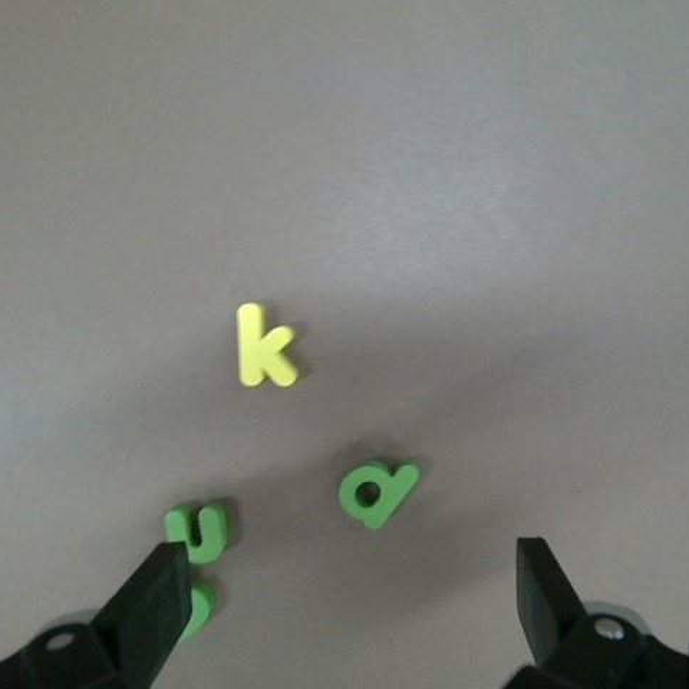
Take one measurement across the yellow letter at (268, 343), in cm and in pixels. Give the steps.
Actual size ≈ 2.0 cm
Endpoints: (238, 345), (287, 343)
Apparent size = sqrt((287 - 238)^2 + (345 - 343)^2) = 49 px
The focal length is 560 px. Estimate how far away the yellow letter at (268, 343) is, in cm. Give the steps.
Depth = focal length * actual size / apparent size = 560 * 2.0 / 49 = 22.9 cm
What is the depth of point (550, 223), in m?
0.222
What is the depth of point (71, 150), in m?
0.222
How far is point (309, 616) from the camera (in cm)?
24.4
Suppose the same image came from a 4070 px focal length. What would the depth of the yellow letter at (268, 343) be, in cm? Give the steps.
Depth = focal length * actual size / apparent size = 4070 * 2.0 / 49 = 166.1 cm
